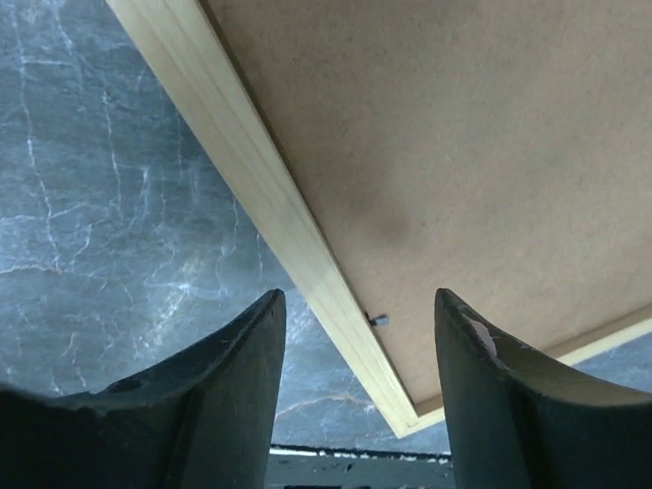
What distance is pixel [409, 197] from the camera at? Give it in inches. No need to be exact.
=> 6 inches
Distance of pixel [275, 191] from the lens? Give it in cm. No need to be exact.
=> 13 centimetres
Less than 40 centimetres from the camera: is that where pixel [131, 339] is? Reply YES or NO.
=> YES
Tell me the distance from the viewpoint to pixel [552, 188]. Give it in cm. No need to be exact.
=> 15 centimetres
